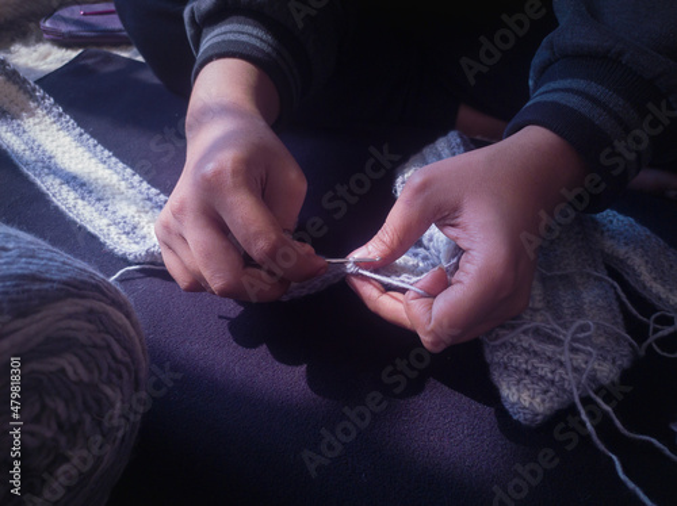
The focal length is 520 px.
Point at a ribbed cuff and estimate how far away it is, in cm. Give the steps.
Pixel: (260, 54)
Endpoints: (207, 26), (309, 81)
Size in pixels = √((309 - 207)² + (81 - 26)²) = 116 px
Actual size ≈ 8.0 cm
Distance = focal length · actual size / size in pixels = 520 · 8.0 / 116 = 35.9 cm
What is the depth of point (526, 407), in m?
0.29
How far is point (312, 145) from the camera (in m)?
0.47
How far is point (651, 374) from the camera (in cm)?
32.6
